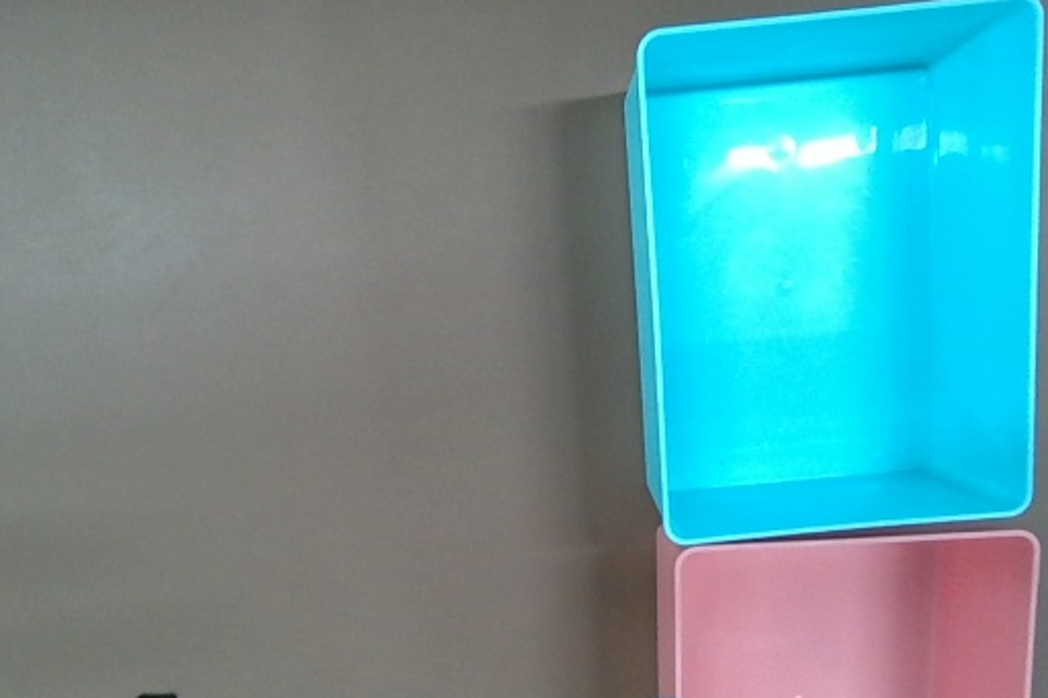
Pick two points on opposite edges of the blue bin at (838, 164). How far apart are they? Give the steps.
True size ≈ 32.4 cm
Opposite edges: (831, 13), (862, 526)
Apparent size = √((862 − 831)² + (526 − 13)²) = 514 px
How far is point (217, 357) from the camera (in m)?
0.604
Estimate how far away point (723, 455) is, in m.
0.612
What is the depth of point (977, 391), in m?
0.543
